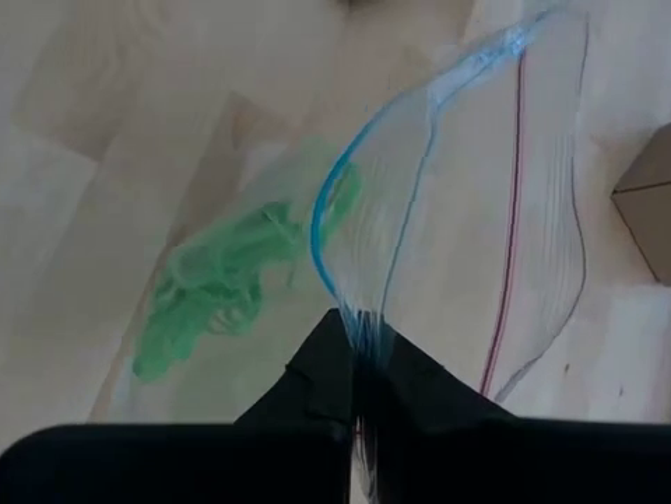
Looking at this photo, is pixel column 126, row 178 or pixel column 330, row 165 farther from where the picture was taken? pixel column 330, row 165
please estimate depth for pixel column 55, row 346 19.7 cm
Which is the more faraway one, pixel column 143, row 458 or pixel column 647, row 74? pixel column 647, row 74
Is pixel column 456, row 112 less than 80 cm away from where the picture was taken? yes
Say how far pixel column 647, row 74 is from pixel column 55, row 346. 51.3 cm
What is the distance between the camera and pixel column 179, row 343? 22.3 cm
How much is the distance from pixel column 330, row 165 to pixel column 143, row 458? 24.4 cm
